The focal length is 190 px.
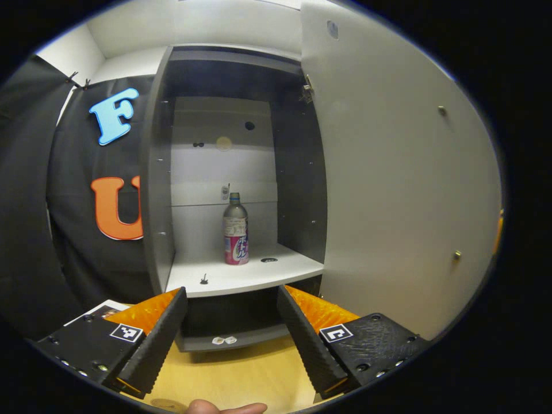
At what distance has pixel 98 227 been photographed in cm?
47.5

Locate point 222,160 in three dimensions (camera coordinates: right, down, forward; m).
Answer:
(-0.164, -0.167, 0.543)

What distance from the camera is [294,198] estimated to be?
0.528 meters

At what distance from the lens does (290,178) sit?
1.776 feet

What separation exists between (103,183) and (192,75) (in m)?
0.591

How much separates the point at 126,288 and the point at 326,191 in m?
0.858

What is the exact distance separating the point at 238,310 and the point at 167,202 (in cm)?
41.0

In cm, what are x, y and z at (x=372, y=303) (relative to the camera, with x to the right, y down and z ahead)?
(19.0, 19.4, 26.3)

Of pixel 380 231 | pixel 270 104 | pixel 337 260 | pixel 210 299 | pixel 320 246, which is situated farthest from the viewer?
pixel 270 104

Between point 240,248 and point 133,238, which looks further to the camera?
point 133,238

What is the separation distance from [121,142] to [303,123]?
2.367 ft

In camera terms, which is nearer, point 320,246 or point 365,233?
point 365,233

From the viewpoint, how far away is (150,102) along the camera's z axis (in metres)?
0.210

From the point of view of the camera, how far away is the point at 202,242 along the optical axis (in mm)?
519

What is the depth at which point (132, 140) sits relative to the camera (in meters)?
0.549

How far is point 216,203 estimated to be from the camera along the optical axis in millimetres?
536

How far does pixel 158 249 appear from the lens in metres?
0.256
